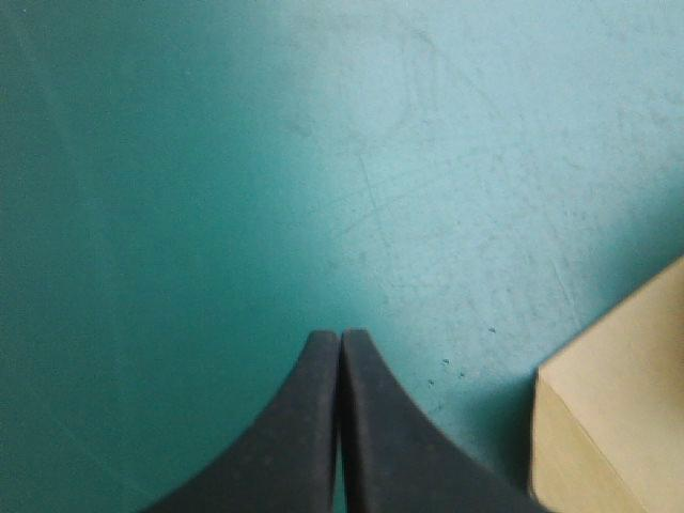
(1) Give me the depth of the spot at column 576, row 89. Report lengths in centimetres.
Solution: 27.5 centimetres
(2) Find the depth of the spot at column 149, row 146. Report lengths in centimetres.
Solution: 26.8 centimetres
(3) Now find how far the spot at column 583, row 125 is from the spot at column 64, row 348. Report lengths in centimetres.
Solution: 27.9 centimetres
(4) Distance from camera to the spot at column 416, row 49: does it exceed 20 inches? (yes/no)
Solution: no
